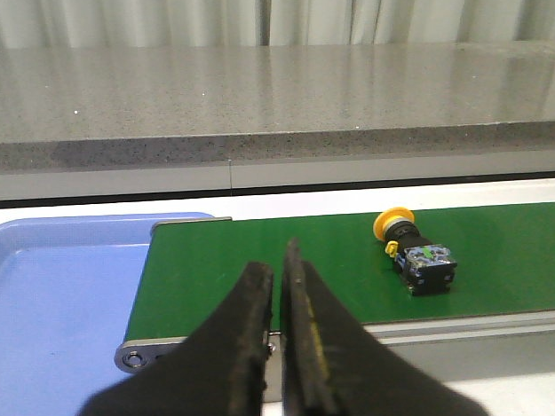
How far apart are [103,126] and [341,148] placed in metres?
0.33

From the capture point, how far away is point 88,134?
1.888 feet

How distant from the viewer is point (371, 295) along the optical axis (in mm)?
345

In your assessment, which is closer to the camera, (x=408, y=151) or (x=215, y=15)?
(x=408, y=151)

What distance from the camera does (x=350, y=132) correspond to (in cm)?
59.1

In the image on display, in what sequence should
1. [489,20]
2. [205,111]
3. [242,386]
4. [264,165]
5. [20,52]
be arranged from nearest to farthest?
[242,386] < [264,165] < [205,111] < [20,52] < [489,20]

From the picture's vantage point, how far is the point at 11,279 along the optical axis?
464 mm

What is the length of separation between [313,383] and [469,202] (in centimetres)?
59.1

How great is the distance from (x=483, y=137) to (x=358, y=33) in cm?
61.8

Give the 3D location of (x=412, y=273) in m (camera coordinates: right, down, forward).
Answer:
(0.105, 0.051, 0.342)

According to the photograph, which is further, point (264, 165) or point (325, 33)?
point (325, 33)

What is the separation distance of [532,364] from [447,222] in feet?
0.46

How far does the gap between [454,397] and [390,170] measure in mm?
588

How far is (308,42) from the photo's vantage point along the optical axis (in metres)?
1.11

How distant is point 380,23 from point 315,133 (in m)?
0.67

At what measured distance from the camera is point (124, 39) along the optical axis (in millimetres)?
1093

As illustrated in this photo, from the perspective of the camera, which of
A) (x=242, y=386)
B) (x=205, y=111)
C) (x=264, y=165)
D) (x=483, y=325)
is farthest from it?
(x=205, y=111)

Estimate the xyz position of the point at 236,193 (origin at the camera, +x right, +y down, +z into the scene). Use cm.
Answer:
(-5.9, -2.1, 63.2)

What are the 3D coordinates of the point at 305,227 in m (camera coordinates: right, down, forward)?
(0.028, 0.019, 0.428)

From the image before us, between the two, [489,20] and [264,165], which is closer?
[264,165]

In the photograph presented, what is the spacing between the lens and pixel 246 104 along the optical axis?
2.290 ft

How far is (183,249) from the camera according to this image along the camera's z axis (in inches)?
15.70

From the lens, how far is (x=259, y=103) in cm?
69.8
